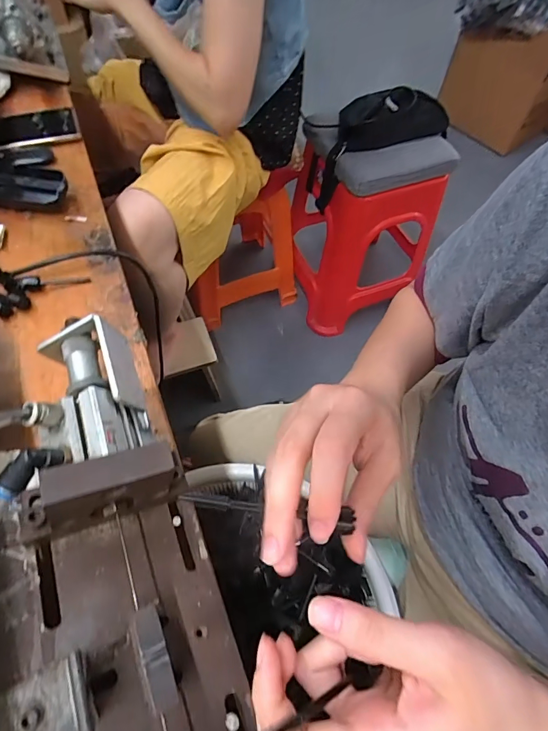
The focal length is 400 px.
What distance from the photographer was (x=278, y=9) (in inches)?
24.96

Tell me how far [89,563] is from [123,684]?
70mm

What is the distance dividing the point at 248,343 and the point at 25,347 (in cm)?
87.1

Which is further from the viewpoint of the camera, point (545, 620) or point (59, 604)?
point (545, 620)

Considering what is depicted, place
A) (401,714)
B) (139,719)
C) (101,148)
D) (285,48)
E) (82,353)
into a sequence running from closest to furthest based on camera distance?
(401,714)
(139,719)
(82,353)
(285,48)
(101,148)

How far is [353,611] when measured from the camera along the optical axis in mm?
182

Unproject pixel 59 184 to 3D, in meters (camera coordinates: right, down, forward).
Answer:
(-0.251, -0.212, 0.466)

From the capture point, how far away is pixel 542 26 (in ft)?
4.665

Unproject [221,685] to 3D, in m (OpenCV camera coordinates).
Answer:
(-0.032, 0.195, 0.243)

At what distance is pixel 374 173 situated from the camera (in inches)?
35.46

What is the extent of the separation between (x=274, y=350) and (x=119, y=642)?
1.021m

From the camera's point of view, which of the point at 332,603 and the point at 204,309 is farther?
the point at 204,309

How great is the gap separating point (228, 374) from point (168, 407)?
198mm

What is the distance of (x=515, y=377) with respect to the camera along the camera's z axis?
26.2cm

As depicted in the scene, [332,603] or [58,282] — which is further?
[58,282]

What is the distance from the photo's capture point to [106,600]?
248mm

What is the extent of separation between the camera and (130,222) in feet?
1.917

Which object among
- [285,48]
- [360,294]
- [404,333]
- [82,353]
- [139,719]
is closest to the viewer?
[139,719]

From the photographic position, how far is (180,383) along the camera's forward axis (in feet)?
3.597

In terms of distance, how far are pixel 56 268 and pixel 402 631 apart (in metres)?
0.436

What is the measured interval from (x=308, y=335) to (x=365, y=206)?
1.448 feet

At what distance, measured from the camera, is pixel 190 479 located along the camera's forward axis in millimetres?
497

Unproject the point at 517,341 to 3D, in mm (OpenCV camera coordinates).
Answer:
(152, -15, 250)
